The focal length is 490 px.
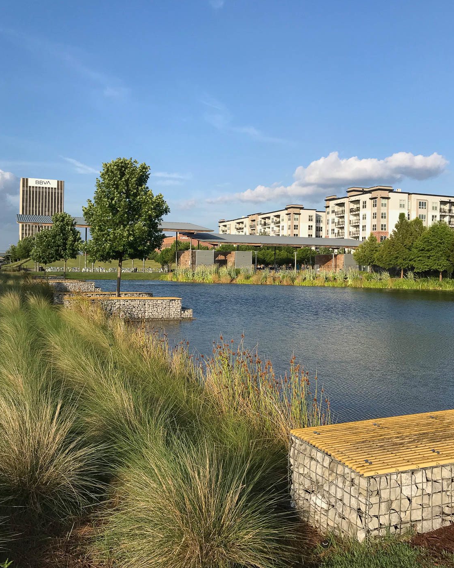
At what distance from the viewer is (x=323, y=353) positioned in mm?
9872

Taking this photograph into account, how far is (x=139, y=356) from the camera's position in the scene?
20.3 feet

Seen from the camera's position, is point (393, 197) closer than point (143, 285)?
No

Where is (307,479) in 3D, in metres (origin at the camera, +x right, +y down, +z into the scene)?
(0.51, 1.23, 3.12)

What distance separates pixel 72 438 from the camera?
362cm

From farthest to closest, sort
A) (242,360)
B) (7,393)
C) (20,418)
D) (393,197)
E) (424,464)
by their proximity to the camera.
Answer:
(393,197) > (242,360) > (7,393) > (20,418) > (424,464)

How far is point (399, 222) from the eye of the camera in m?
40.1

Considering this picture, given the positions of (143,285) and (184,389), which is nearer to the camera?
(184,389)

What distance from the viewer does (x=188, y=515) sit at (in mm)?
2538

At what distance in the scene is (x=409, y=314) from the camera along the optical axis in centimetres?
1797

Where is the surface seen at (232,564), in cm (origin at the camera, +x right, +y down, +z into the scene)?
(3, 141, 250)

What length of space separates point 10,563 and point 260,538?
1235 millimetres

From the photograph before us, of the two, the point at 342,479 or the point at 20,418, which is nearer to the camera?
the point at 342,479

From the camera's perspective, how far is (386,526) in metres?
2.67

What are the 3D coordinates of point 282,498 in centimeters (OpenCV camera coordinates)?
(38, 147, 340)

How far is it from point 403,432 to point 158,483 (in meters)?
1.66

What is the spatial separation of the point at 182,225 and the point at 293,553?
170ft

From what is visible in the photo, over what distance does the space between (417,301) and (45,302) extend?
1812 centimetres

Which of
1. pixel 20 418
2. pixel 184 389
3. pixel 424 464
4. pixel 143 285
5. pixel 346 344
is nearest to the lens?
pixel 424 464

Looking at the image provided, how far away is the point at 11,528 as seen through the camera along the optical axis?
9.17ft

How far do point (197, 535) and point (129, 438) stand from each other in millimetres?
1305

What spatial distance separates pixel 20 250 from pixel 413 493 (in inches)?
2650

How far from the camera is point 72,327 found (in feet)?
27.4
